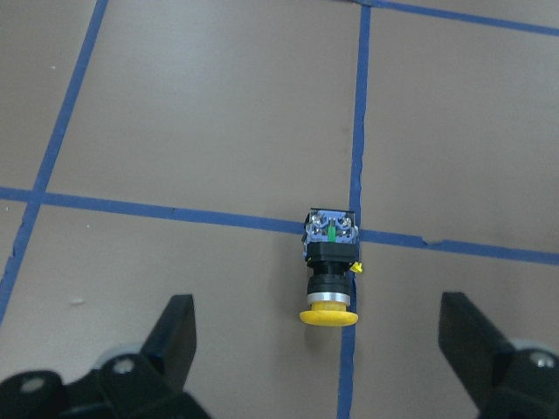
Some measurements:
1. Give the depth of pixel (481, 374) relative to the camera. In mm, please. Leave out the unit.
112
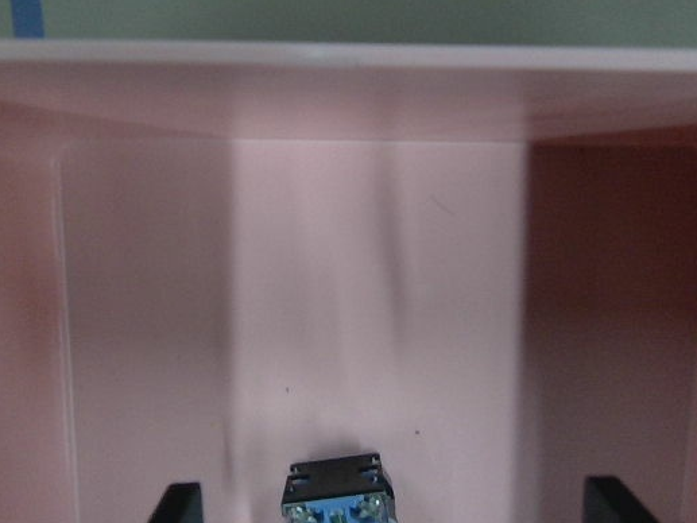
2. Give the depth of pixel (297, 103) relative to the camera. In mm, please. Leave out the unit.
145
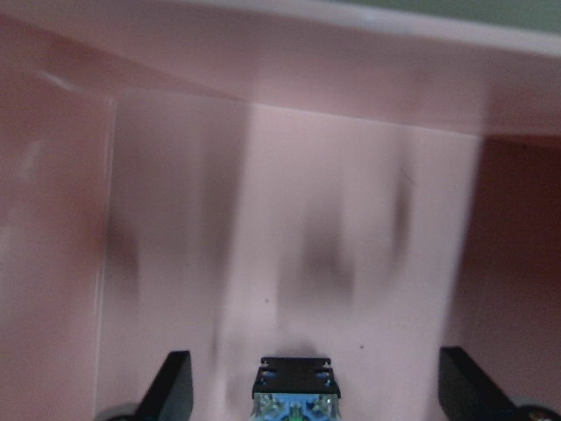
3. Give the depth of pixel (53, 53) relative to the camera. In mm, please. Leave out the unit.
121
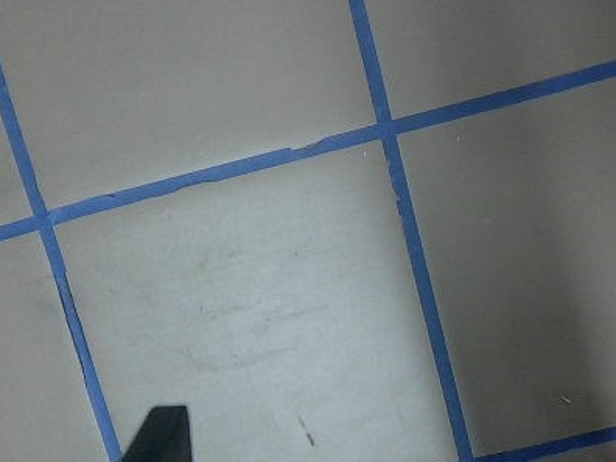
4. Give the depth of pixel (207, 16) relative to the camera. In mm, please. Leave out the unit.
470
